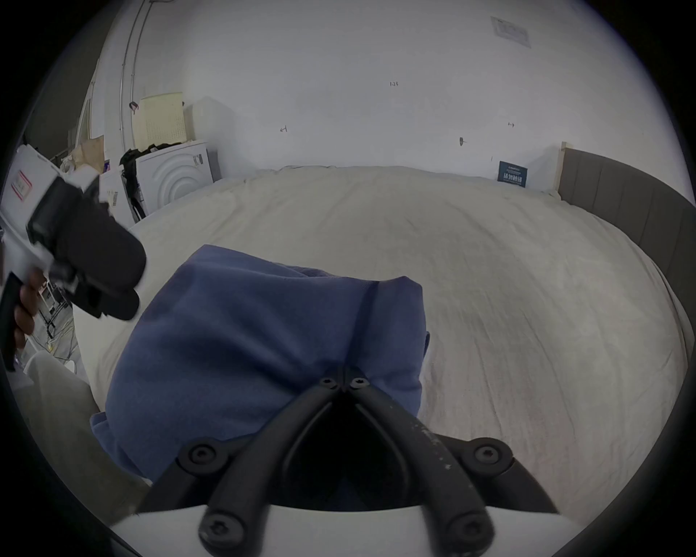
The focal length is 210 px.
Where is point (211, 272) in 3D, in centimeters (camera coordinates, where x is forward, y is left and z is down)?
(12.2, 9.4, -0.4)

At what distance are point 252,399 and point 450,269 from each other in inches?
8.05

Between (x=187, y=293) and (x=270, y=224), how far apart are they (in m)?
0.219

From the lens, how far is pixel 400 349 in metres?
0.108

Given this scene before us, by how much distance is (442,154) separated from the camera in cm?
84.1

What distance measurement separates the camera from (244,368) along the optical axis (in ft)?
0.327

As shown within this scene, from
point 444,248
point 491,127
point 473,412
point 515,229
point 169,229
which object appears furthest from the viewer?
point 491,127

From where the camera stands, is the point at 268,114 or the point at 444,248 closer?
the point at 444,248

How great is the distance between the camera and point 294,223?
0.304 m

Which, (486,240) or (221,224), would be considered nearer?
(486,240)

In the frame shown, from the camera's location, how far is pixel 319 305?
119 millimetres

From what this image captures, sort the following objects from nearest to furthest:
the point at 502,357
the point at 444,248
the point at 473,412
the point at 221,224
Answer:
the point at 473,412
the point at 502,357
the point at 444,248
the point at 221,224

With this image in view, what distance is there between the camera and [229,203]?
0.453 metres

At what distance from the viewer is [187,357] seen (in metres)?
0.093

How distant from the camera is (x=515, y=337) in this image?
0.127 metres

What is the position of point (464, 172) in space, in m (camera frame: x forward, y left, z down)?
(0.856, -0.593, -0.547)

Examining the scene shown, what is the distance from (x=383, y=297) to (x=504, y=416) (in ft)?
0.370

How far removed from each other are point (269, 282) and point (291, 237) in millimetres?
160

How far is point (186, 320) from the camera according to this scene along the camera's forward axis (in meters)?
0.101

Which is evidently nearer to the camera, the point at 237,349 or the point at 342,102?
the point at 237,349

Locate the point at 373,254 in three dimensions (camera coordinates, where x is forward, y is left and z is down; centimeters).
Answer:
(22.5, -2.8, -2.7)

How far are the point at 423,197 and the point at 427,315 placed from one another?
0.329 metres

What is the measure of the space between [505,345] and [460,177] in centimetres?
82.8
